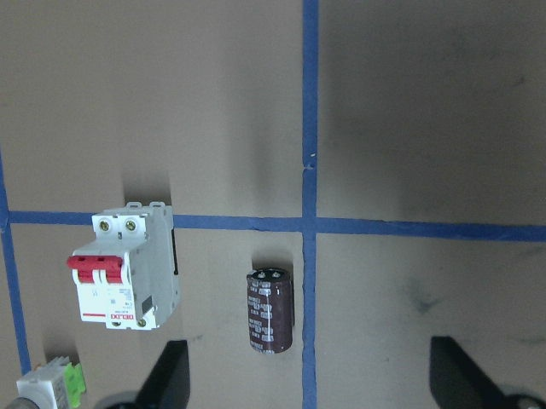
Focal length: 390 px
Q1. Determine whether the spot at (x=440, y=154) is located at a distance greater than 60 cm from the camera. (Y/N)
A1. N

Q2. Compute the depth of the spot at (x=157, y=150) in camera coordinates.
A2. 28.1 cm

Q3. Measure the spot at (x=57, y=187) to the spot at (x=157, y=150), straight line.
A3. 8.6 cm

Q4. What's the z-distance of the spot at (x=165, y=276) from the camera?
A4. 27.5 cm

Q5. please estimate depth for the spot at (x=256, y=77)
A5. 26.2 cm

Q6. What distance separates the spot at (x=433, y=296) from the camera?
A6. 27.0 cm

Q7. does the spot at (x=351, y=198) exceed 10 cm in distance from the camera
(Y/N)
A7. Y

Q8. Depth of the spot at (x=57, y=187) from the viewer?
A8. 29.7 cm

